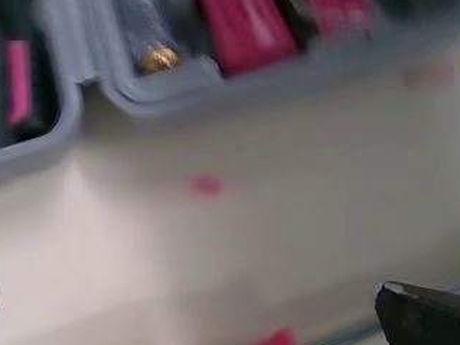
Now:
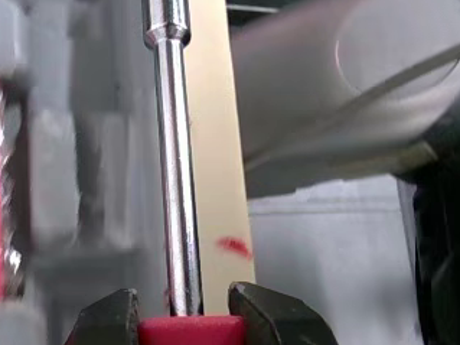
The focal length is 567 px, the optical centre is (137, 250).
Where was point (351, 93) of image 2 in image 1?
out of view
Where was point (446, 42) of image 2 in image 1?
out of view
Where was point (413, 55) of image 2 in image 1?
out of view
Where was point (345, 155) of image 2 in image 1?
out of view
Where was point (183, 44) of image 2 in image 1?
out of view
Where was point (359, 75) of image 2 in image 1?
out of view
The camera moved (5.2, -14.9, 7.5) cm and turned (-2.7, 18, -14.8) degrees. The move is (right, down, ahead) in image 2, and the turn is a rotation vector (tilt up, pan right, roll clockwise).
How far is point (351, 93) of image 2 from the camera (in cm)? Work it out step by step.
In image 1: out of view, so can't triangulate
Depth by eye ~ 25.3 cm
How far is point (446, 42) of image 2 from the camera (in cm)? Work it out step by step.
In image 1: out of view, so can't triangulate
Depth by eye ~ 23.2 cm
